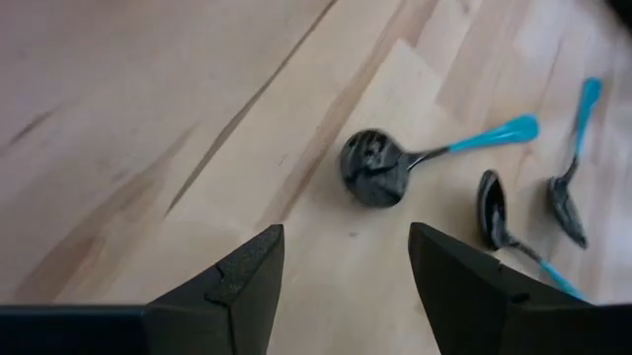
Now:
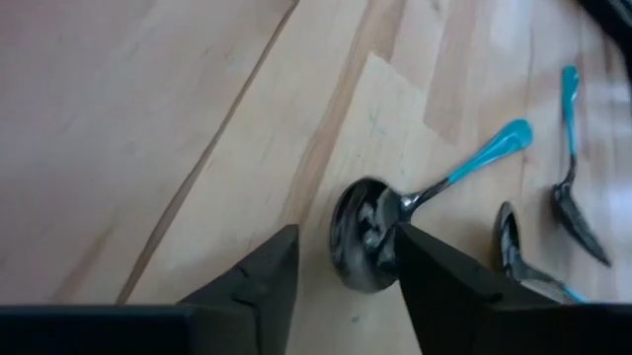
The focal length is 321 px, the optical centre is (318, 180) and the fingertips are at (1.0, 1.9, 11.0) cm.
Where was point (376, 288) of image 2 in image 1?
[376, 204]
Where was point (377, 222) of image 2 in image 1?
[380, 155]
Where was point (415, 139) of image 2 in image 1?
[426, 113]
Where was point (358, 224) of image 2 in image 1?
[365, 151]
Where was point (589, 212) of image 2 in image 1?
[582, 209]
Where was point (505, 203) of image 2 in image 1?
[492, 171]
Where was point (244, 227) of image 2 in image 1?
[277, 153]
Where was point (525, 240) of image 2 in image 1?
[512, 214]
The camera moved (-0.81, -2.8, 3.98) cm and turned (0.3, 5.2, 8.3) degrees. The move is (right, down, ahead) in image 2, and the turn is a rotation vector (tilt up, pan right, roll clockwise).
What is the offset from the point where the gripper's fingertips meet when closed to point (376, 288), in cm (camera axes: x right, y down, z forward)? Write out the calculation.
Match in image 1: (376, 204)
Lens distortion: small
Corrected for the turn = (376, 204) rotated by (-0.3, -5.2, -8.3) degrees = (349, 199)
Disparity in y = 199 - 288 = -89 px
Pixels from centre = 199 - 180 = 19 px
Depth = (focal length * move down - pixels from centre * move ahead) / disparity = (321 * (-2.8) - 19 * 3.98) / (-89) = (-898.8 - 75.62) / (-89) = -974.42 / (-89) = 10.9 cm
Right of the camera = (x - centre x) * depth / focal length = (376 - 318) * 10.9 / 321 = 2.0 cm
Down from the camera = (y - centre y) * depth / focal length = (288 - 180) * 10.9 / 321 = 3.7 cm
Offset = (right, down, depth) - fingertips = (2.0, 3.7, 10.9) - (1.0, 1.9, 11.0) = (1.0, 1.8, -0.1) cm
Between the fingers? maybe
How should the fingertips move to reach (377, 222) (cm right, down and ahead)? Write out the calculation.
Match in image 1: (380, 155)
Lens distortion: small
Corrected for the turn = (380, 155) rotated by (-0.3, -5.2, -8.3) degrees = (346, 151)
Disparity in y = 151 - 222 = -71 px
Pixels from centre = 151 - 180 = -29 px
Depth = (focal length * move down - pixels from centre * move ahead) / disparity = (321 * (-2.8) - (-29) * 3.98) / (-71) = (-898.8 - (-115.42)) / (-71) = -783.38 / (-71) = 11.0 cm
Right of the camera = (x - centre x) * depth / focal length = (377 - 318) * 11.0 / 321 = 2.0 cm
Down from the camera = (y - centre y) * depth / focal length = (222 - 180) * 11.0 / 321 = 1.4 cm
Offset = (right, down, depth) - fingertips = (2.0, 1.4, 11.0) - (1.0, 1.9, 11.0) = (1.0, -0.5, 0.0) cm
Between the fingers? yes
